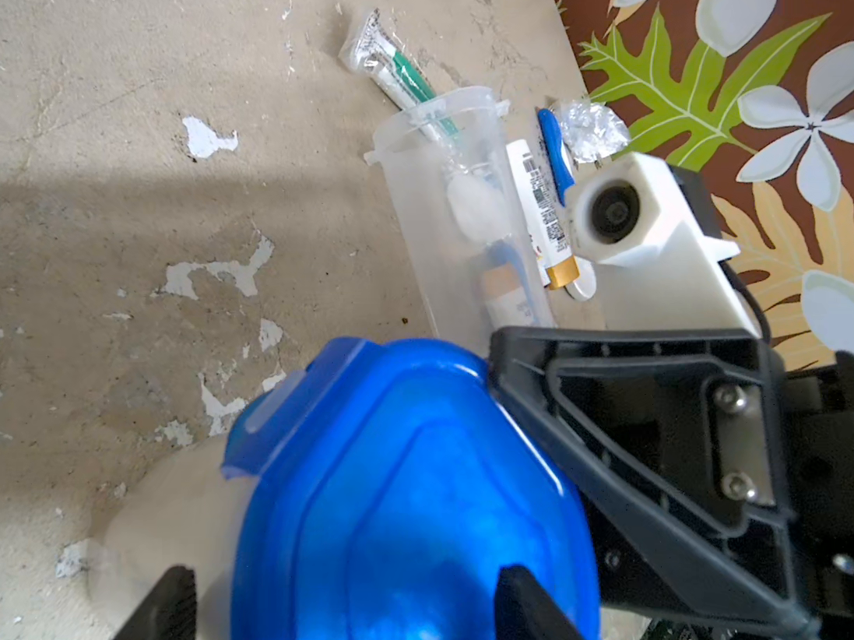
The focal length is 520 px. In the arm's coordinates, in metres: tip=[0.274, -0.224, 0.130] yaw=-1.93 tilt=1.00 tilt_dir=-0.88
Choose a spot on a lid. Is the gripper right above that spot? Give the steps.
Lid: pixel (404, 497)
Spot straight below the gripper: (351, 598)
Error right in the image: about 0.006 m
Error up in the image: about 0.016 m
Image right, in the arm's axes = (cos(yaw), sin(yaw)) = (cos(-1.93), sin(-1.93)) = (-0.352, -0.936)
Image up, in the arm's axes = (-sin(yaw), cos(yaw)) = (0.936, -0.352)
Move = error right * image right + error up * image up = 0.006 * (-0.352, -0.936) + 0.016 * (0.936, -0.352) = (0.013, -0.011) m
Target = tip + move = (0.274, -0.224) + (0.013, -0.011) = (0.287, -0.235) m
Length of the move = sqrt(0.013^2 + (-0.011)^2) = 0.017 m
Lined up (within 0.02 m)? 0.017 < 0.02, so yes
